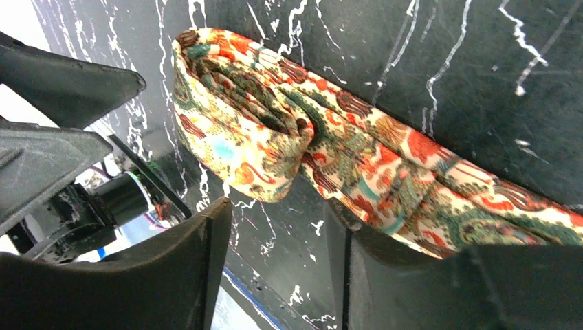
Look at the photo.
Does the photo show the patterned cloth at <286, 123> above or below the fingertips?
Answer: In the photo, the patterned cloth at <286, 123> is above the fingertips.
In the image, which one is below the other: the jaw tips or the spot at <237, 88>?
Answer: The jaw tips appear below the spot at <237, 88> in the image.
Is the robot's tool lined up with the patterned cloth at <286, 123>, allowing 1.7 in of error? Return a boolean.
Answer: true
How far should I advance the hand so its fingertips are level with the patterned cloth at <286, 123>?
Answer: 3.2 cm along the approach axis.
